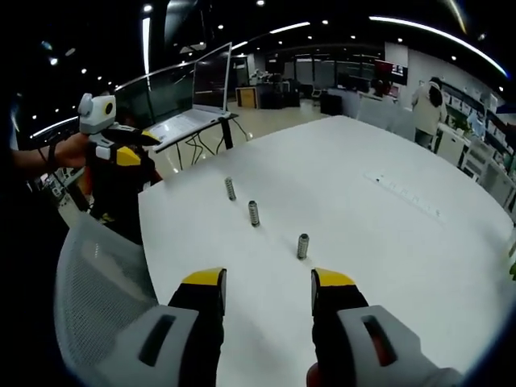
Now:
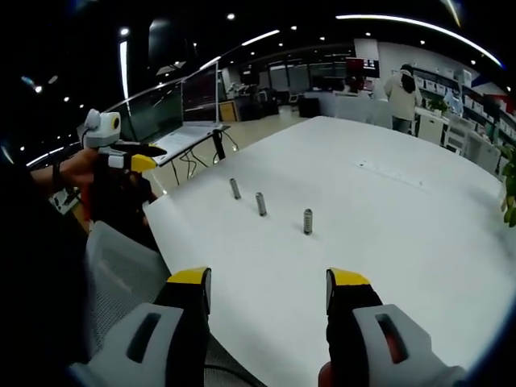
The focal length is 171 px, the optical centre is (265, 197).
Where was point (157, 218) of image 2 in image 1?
[147, 208]
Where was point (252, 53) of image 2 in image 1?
[280, 42]
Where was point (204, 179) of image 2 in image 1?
[203, 170]
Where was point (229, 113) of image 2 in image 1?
[249, 99]
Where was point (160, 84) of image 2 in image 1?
[183, 62]
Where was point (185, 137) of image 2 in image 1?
[188, 122]
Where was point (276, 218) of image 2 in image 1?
[269, 231]
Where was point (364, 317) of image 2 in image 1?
on the gripper
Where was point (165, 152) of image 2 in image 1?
[158, 141]
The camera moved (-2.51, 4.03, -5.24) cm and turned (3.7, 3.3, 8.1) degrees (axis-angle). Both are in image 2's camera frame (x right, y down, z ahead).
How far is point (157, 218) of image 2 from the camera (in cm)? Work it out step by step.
Same point in image 1: (147, 208)
Lens distortion: too large to triangulate
Estimated depth ≈ 43.8 cm
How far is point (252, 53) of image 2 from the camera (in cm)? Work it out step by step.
Same point in image 1: (280, 42)
Lens distortion: too large to triangulate
Estimated depth ≈ 430.1 cm
